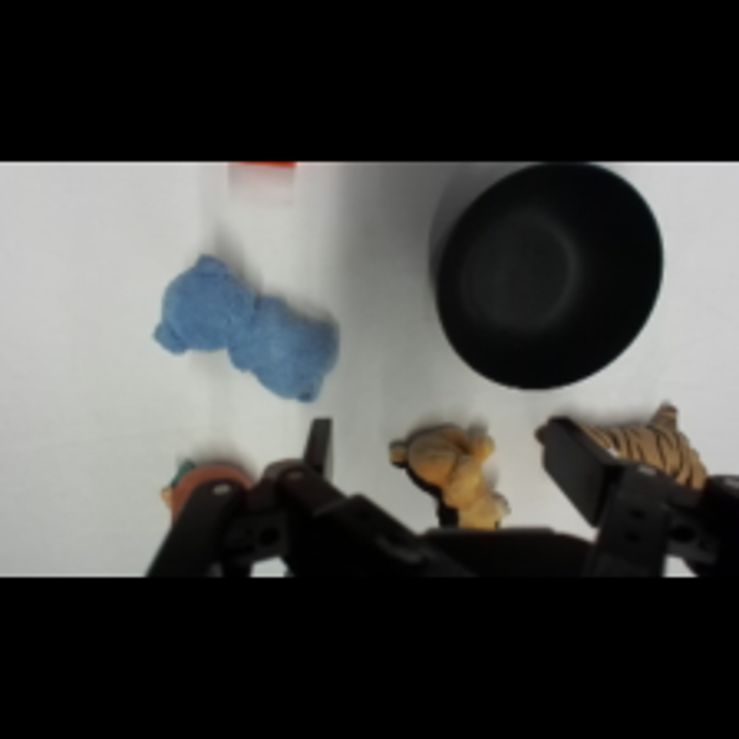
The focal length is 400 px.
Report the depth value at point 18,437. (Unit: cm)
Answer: Around 41.6 centimeters.
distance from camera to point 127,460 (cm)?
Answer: Estimated at 42.4 centimeters.
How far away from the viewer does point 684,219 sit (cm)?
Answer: Estimated at 35.4 centimeters.
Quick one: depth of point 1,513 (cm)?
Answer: Close to 44.3 centimeters.
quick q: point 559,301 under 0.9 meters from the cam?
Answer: Yes.
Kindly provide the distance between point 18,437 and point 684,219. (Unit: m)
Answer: Roughly 0.680 meters.
